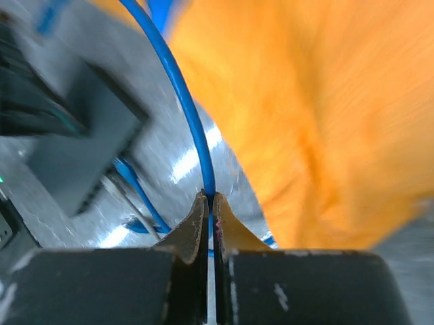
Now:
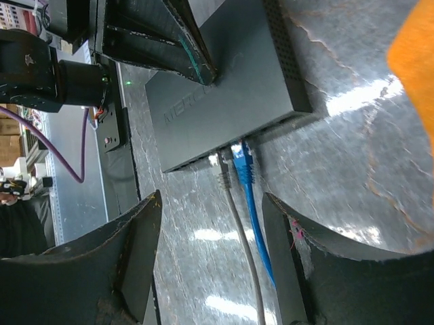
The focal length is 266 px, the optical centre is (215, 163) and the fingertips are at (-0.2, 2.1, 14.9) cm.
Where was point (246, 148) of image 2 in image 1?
[126, 162]
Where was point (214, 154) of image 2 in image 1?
[106, 179]
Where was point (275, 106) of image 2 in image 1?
[128, 123]
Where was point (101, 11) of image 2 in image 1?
out of view
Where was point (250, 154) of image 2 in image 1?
[130, 165]
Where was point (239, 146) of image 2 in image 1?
[121, 163]
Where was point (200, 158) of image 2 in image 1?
[95, 188]
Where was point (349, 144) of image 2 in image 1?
[177, 124]
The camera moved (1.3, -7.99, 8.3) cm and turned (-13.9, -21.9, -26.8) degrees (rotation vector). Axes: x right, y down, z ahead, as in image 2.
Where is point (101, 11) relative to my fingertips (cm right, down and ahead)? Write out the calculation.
Match in image 1: out of view, so can't triangulate
Depth by eye ~ 15.4 cm
Right of the camera = (x - centre x) * depth / focal length = (101 - 215) * 15.4 / 266 = -6.6 cm
Down from the camera = (y - centre y) * depth / focal length = (11 - 163) * 15.4 / 266 = -8.8 cm
From the fingertips = (right, down, depth) - fingertips = (-6.6, -8.8, 15.4) - (-0.2, 2.1, 14.9) = (-6.4, -10.9, 0.5) cm
If I closed now, would that point be between the fingertips? no
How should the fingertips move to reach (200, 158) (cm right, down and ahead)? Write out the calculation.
Match in image 1: (95, 188)
Lens distortion: small
Corrected for the turn = (95, 188) rotated by (13.9, 21.9, 26.8) degrees = (216, 94)
Shift in y = 94 - 158 = -64 px
Pixels from centre = 94 - 163 = -69 px
Depth = (focal length * move down - pixels from centre * move ahead) / shift = (266 * (-7.99) - (-69) * 8.3) / (-64) = (-2125.34 - (-572.7)) / (-64) = -1552.64 / (-64) = 24.3 cm
Right of the camera = (x - centre x) * depth / focal length = (200 - 215) * 24.3 / 266 = -1.4 cm
Down from the camera = (y - centre y) * depth / focal length = (158 - 163) * 24.3 / 266 = -0.5 cm
From the fingertips = (right, down, depth) - fingertips = (-1.4, -0.5, 24.3) - (-0.2, 2.1, 14.9) = (-1.2, -2.6, 9.4) cm
If I closed now, would that point be between the fingertips? no
